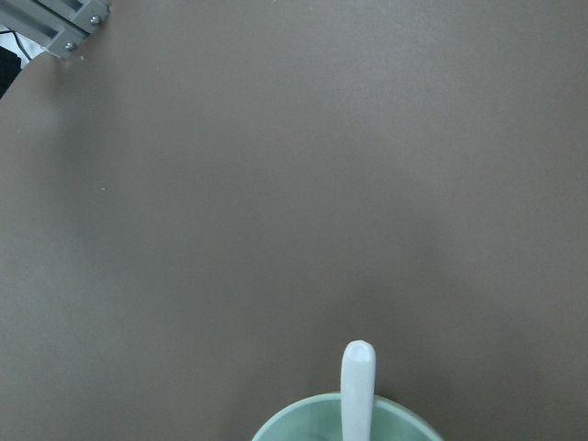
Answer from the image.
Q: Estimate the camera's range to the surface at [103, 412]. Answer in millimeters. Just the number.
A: 344
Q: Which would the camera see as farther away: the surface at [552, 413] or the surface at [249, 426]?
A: surface at [249, 426]
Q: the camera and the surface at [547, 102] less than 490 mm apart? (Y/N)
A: Y
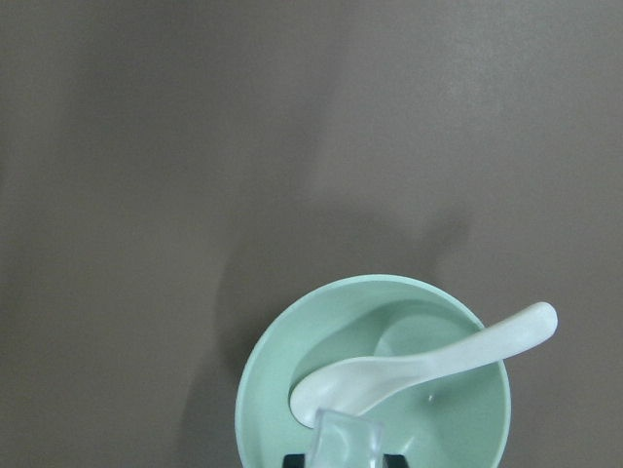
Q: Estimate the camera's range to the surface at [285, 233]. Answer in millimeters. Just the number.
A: 270
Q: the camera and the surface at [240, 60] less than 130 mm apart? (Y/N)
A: N
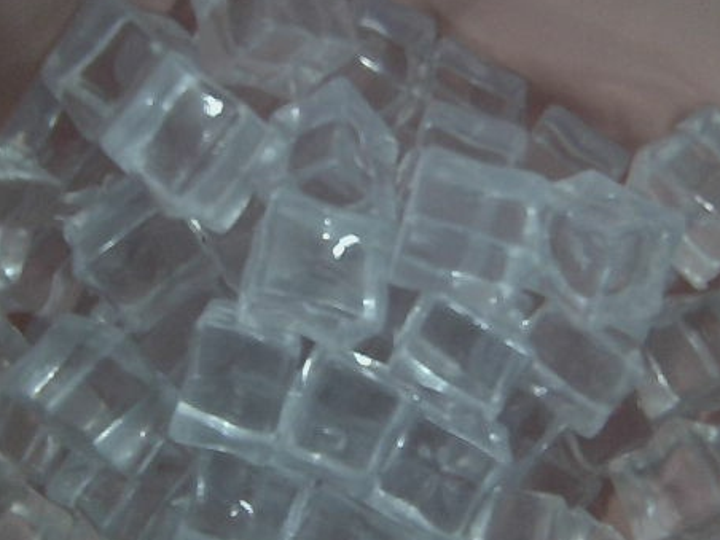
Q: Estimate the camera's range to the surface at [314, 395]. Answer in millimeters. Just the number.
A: 138
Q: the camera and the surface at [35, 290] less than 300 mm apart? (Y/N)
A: Y
